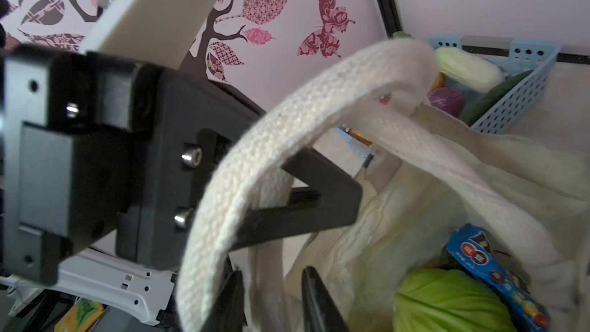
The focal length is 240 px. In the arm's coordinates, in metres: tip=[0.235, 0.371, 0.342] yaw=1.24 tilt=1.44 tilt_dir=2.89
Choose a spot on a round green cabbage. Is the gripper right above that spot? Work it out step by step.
Round green cabbage: pixel (454, 329)
Where the gripper would land: (269, 280)
Error right in the picture ≈ 0.062 m
Error up in the picture ≈ 0.032 m, after correcting for the viewing angle (in raw pixels, the point is below the landing spot)
Picture right, in the arm's axes = (cos(yaw), sin(yaw)) = (cos(1.24), sin(1.24)) = (0.325, 0.946)
Picture up, in the arm's axes = (-sin(yaw), cos(yaw)) = (-0.946, 0.325)
Move = error right * picture right + error up * picture up = 0.062 * (0.325, 0.946) + 0.032 * (-0.946, 0.325) = (-0.010, 0.069) m
Target = tip + move = (0.235, 0.371) + (-0.010, 0.069) = (0.225, 0.440) m
Distance to move = sqrt((-0.010)^2 + 0.069^2) = 0.070 m
Lined up (within 0.02 m)? 0.070 >= 0.02, so no
